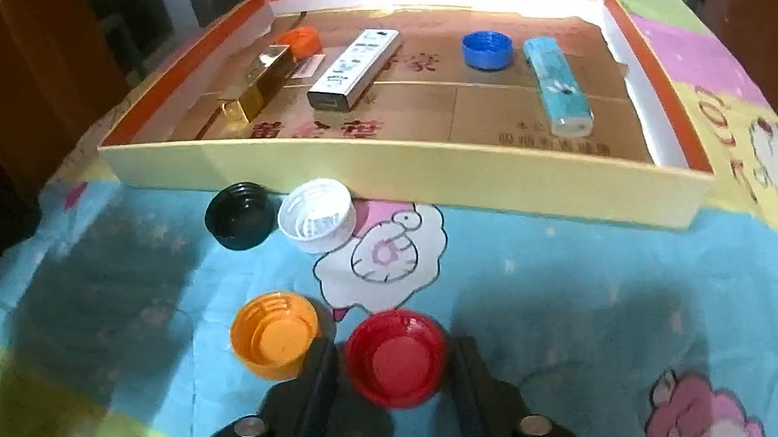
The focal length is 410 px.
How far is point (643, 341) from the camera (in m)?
0.120
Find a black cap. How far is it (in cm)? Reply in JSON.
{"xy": [239, 215], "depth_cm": 16.3}
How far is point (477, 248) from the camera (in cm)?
15.2
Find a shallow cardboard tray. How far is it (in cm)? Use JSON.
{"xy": [404, 174], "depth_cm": 15.5}
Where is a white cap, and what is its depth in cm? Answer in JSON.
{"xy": [316, 215], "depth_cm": 15.9}
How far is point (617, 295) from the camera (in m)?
0.132
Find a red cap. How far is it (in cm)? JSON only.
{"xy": [396, 364], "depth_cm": 12.3}
